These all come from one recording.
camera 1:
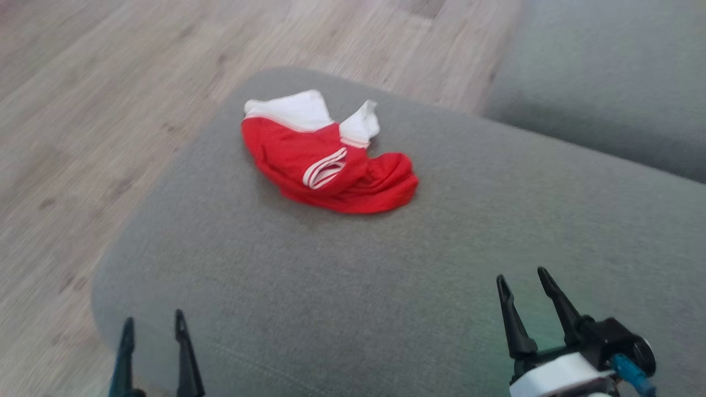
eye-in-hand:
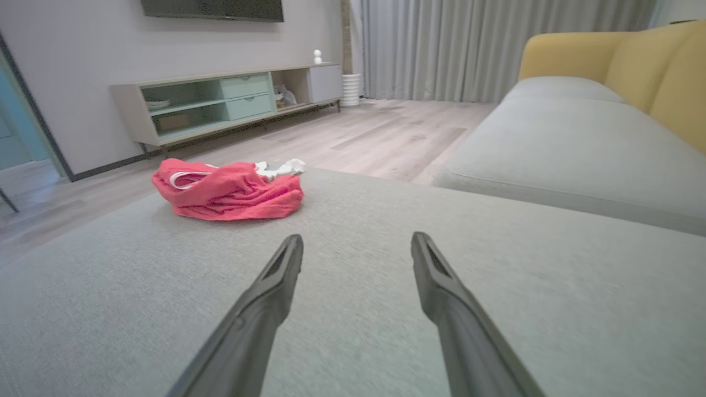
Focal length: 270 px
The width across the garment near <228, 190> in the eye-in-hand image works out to 7.3 centimetres.
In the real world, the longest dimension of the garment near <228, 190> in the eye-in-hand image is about 19.7 centimetres.
